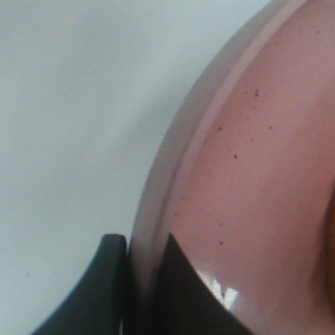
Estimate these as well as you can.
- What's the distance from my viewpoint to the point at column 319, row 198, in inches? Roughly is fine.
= 6
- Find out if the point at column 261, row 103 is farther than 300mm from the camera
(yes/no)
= no
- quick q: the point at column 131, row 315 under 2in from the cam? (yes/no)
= no
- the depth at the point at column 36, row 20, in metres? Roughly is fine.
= 0.26
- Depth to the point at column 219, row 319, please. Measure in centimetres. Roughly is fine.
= 8
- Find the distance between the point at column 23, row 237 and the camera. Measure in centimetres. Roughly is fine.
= 26
